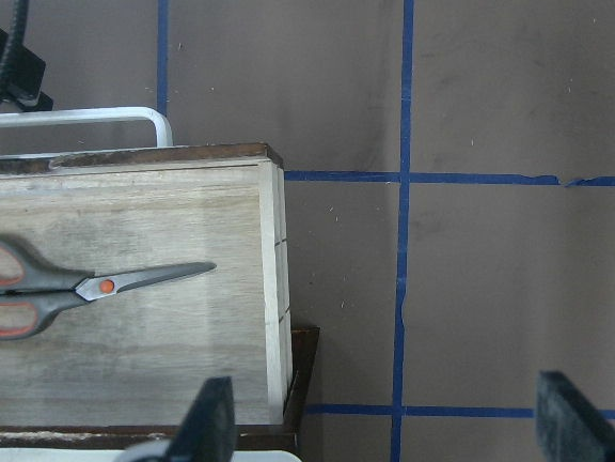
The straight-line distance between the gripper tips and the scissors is 32.7 cm.
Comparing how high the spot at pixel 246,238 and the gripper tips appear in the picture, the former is higher.
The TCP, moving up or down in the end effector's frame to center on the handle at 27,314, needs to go 4.8 cm down.
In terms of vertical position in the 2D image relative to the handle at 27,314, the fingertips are further down.
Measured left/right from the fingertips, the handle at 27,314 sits 25.8 cm left.
